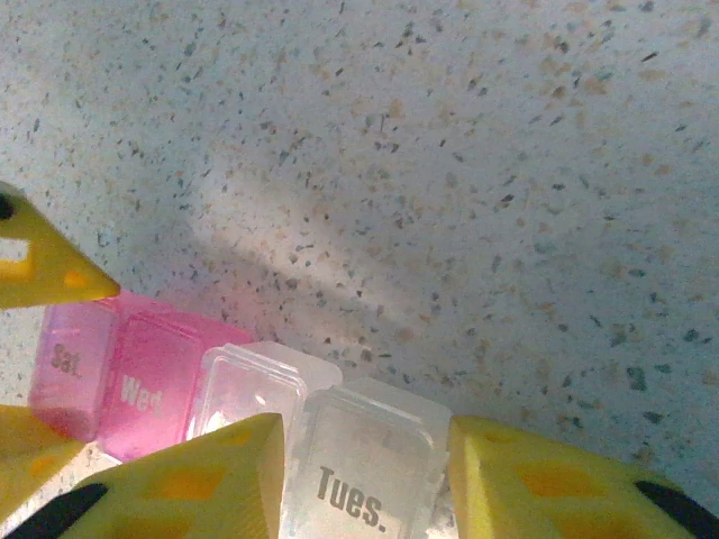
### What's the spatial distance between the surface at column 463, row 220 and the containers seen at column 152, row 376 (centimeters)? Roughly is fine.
approx. 8 cm

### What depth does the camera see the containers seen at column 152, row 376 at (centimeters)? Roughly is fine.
approx. 11 cm

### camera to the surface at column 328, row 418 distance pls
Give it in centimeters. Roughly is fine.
approx. 9 cm

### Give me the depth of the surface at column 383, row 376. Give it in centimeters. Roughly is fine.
approx. 11 cm

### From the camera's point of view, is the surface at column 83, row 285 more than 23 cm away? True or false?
false

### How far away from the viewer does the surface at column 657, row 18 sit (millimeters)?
approx. 86 mm

